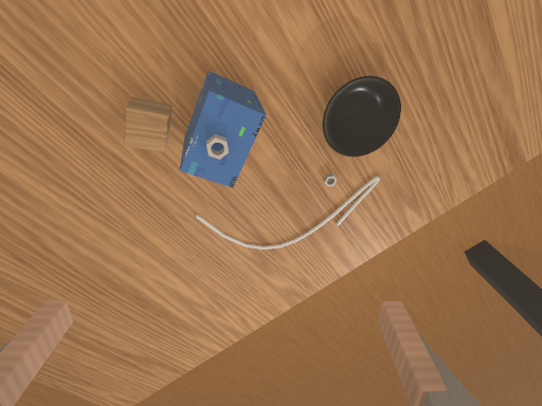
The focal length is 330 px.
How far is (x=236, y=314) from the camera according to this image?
59.0 cm

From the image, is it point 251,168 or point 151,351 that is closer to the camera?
point 251,168

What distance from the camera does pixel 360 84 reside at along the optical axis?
0.39 m

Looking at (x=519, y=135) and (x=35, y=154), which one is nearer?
(x=35, y=154)

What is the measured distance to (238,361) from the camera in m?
1.98

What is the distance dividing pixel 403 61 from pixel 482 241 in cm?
173.5

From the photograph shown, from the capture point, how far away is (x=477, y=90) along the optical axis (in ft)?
1.43

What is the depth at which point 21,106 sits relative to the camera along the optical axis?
0.35 m

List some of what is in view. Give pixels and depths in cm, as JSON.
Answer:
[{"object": "nut", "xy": [214, 152], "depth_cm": 31.2}, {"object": "bowl", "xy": [361, 115], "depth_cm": 42.2}, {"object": "box", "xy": [224, 120], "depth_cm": 30.3}, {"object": "block", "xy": [147, 125], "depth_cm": 34.6}]

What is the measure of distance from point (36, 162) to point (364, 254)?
1.624 ft

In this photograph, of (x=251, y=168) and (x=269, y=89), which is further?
(x=251, y=168)

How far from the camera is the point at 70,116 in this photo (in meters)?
0.37

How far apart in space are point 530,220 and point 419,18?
187.5 cm

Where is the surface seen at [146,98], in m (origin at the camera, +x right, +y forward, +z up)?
(-0.142, 0.372, 0.119)

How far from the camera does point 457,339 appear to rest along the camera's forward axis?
2281 mm

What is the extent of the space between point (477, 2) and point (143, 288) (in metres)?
0.59

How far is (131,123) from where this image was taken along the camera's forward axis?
342mm

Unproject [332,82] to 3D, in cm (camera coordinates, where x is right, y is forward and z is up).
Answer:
(7.6, 39.8, 14.7)
